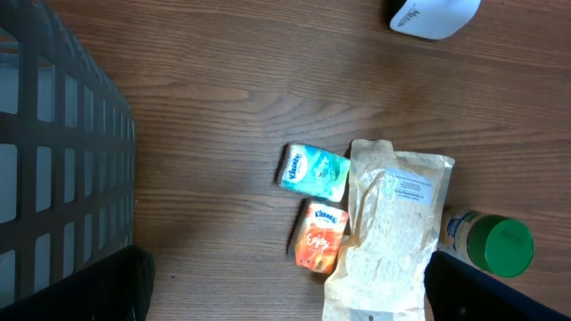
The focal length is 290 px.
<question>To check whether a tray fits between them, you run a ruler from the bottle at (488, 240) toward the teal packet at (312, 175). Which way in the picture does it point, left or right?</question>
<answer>left</answer>
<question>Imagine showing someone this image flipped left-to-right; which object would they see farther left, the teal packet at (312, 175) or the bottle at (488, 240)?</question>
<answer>the bottle</answer>
